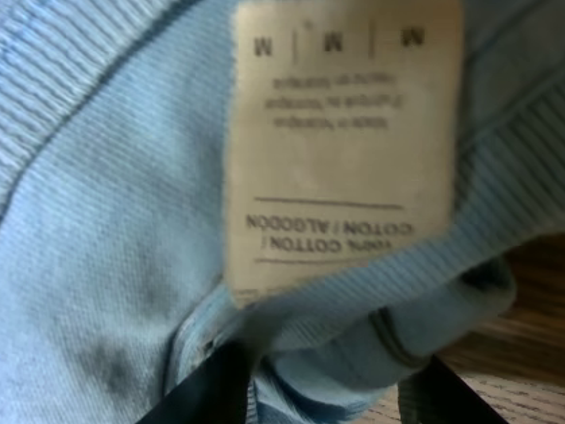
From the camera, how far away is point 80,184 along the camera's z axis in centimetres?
9.8

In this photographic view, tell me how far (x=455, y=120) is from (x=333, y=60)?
0.070 feet

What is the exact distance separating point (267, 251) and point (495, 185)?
0.132ft

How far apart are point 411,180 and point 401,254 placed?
0.043 ft

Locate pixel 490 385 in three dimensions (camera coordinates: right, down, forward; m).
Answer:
(0.046, 0.038, 0.093)

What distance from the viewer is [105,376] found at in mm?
103

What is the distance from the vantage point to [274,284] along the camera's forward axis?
3.15 inches

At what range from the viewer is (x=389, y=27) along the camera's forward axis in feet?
0.213

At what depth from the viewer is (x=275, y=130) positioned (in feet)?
0.247

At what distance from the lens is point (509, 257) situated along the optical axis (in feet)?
0.265

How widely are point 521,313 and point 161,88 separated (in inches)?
3.35

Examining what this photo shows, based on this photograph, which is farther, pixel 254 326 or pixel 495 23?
pixel 254 326

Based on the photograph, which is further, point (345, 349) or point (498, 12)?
point (345, 349)

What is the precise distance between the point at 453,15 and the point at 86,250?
0.086 metres

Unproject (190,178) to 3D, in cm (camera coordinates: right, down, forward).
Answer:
(-1.8, -0.7, 8.8)

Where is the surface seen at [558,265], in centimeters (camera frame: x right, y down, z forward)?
(5.2, 1.0, 7.7)

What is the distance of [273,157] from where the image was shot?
7.6cm

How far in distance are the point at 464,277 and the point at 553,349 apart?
1.05 inches

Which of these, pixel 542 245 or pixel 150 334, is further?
pixel 150 334

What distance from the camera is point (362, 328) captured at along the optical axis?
0.273 feet

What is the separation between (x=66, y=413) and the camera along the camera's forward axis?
11.1 cm
